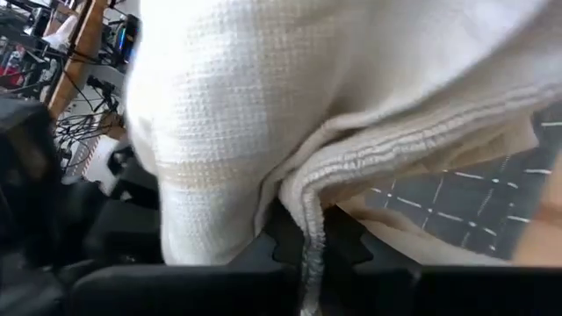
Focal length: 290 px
Range to the white towel near (307,197)?
A: 8 centimetres
B: 15 centimetres
C: 29 centimetres
-> A
what depth is the spot at (27,283) at
A: 2 centimetres
B: 12 centimetres
C: 7 centimetres
D: 4 centimetres
-> B
Can you tell me whether the spot at (373,251) or the spot at (190,225) is closer to the camera?
A: the spot at (190,225)
B: the spot at (373,251)
-> B
In this image, is the spot at (256,195) over 3.5 centimetres away from the camera?
A: No
B: Yes
-> B
